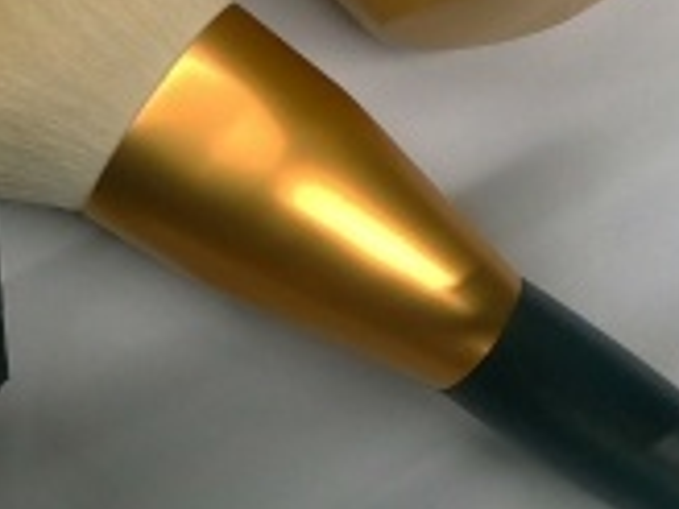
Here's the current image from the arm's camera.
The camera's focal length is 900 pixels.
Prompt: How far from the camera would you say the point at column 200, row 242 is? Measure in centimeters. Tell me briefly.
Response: Looks like 10.0 cm.

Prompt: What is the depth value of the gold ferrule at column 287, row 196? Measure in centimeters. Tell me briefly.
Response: It's 9.8 cm away.

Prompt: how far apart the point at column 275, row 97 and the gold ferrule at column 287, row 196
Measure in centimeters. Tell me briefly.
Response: I'd say 1.1 cm.

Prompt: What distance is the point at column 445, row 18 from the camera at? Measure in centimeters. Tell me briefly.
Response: I'd say 10.8 cm.

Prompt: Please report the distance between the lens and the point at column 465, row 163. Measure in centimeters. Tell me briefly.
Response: Depth: 12.4 cm.

